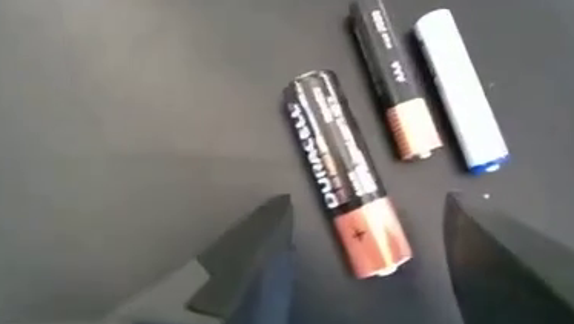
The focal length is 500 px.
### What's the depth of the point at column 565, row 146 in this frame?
About 14 centimeters

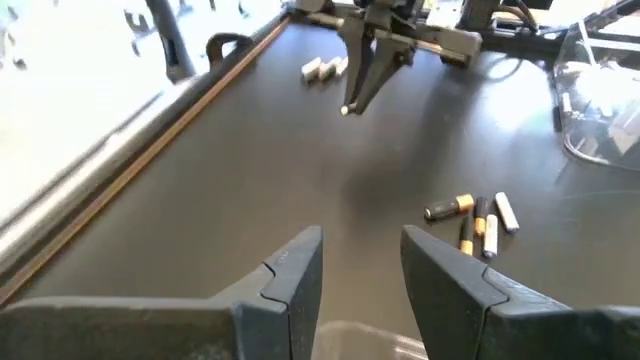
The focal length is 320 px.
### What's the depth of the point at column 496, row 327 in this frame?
About 5 centimeters

